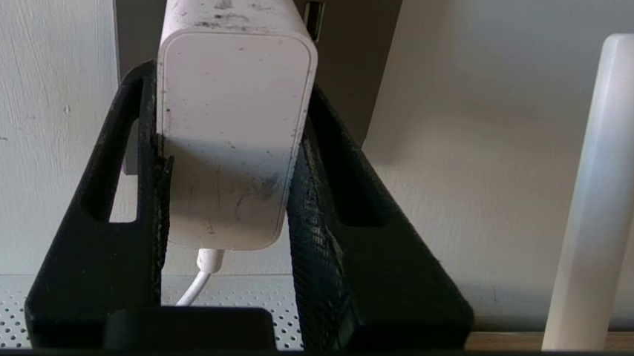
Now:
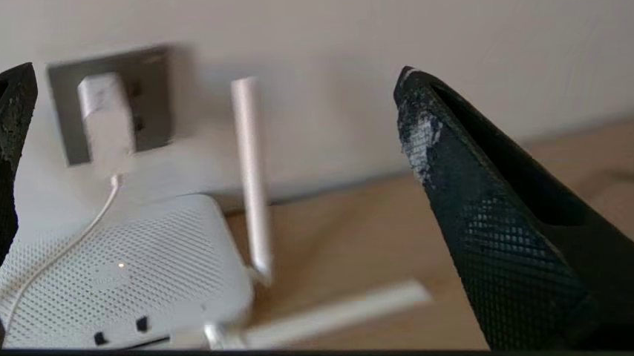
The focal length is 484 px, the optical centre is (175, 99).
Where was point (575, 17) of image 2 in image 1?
out of view
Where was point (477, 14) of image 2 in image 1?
out of view
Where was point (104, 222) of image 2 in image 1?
hidden
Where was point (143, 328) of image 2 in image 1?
out of view
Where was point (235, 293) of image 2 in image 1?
out of view
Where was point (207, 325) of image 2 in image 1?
out of view
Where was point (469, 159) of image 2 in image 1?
on the gripper
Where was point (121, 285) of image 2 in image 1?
out of view
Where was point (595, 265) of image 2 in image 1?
on the gripper
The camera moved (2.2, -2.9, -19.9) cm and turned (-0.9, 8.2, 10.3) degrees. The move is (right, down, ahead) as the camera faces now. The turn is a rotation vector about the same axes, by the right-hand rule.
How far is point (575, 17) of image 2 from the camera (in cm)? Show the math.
In image 1: out of view, so can't triangulate
Depth ≈ 44.5 cm
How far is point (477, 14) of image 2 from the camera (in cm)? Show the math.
In image 1: out of view, so can't triangulate
Depth ≈ 41.3 cm
